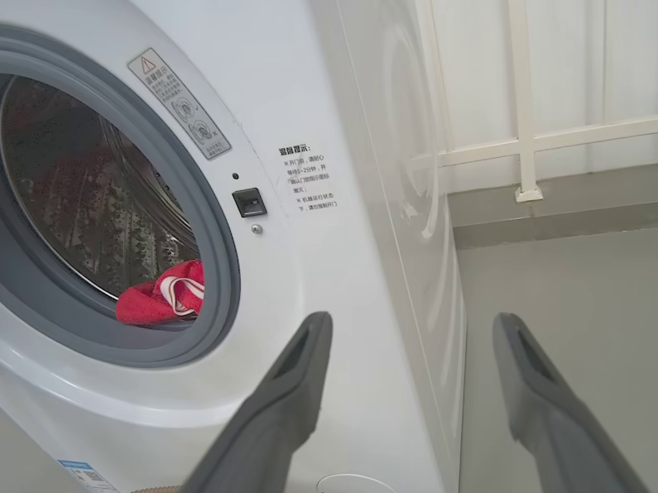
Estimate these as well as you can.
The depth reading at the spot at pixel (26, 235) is 0.496 metres.
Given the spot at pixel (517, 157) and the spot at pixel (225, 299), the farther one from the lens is the spot at pixel (517, 157).
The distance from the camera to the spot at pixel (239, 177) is 0.307 metres.
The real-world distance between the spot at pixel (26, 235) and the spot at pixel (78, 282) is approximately 0.071 metres.
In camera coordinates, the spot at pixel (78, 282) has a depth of 0.521 metres.
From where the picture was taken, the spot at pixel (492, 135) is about 0.913 metres away.
